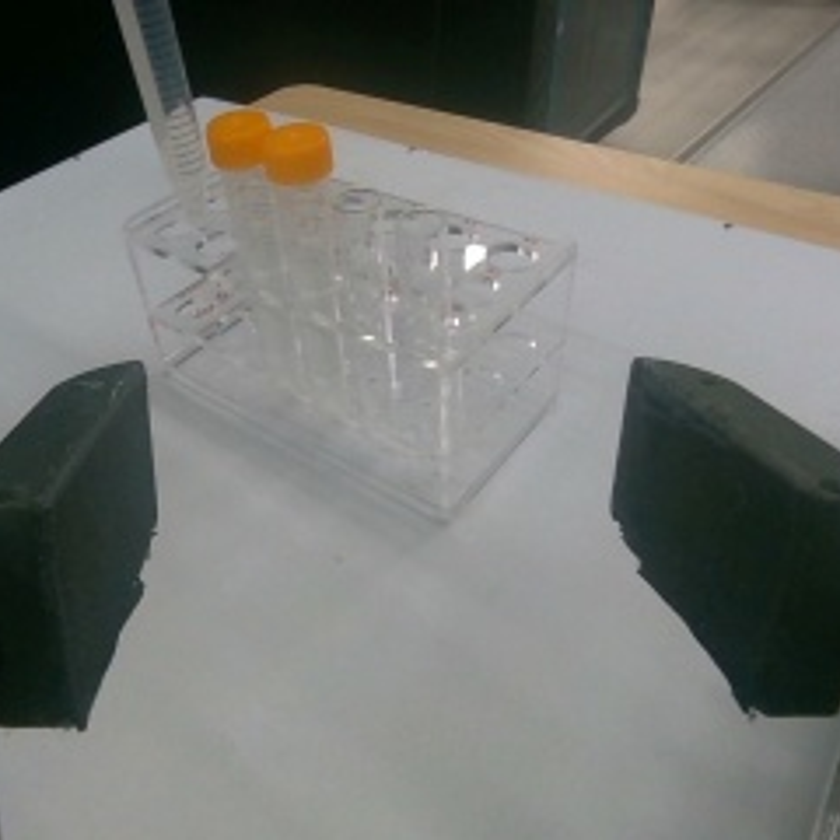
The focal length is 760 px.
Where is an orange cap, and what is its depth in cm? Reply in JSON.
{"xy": [299, 145], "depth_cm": 22.3}
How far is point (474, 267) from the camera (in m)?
0.26
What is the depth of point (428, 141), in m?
0.55
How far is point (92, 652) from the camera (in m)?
0.08
